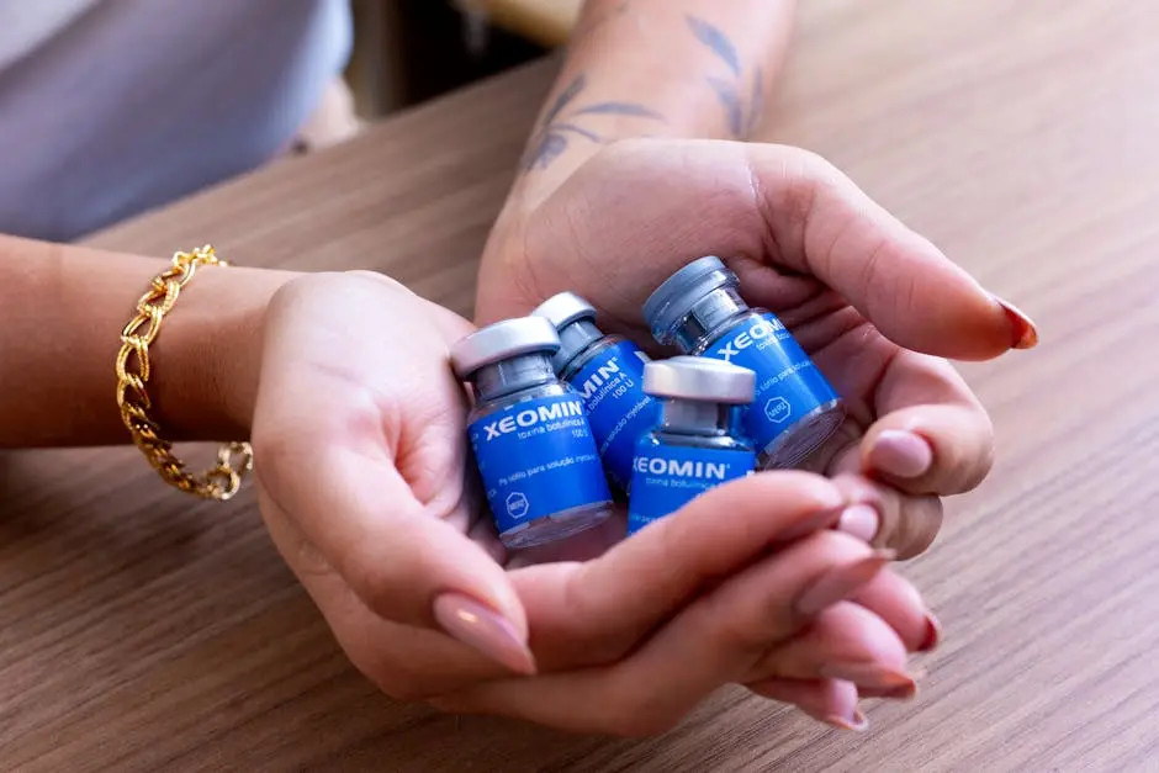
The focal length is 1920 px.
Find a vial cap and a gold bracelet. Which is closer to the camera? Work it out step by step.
Vial cap: at (700, 380), depth ≈ 32.8 cm
Gold bracelet: at (139, 380), depth ≈ 37.9 cm
Depths: 32.8 < 37.9
Closer to the camera: vial cap
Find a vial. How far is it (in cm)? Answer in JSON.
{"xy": [530, 435], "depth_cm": 33.4}
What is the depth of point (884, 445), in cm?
31.6
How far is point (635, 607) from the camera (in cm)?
29.6
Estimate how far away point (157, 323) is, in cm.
38.3
